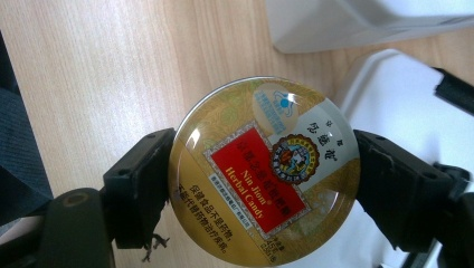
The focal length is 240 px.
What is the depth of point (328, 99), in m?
0.08
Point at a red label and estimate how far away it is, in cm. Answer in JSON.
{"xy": [271, 198], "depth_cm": 8.3}
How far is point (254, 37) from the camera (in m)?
0.19
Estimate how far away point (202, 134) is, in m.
0.08
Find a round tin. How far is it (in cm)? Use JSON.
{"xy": [264, 173], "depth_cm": 8.2}
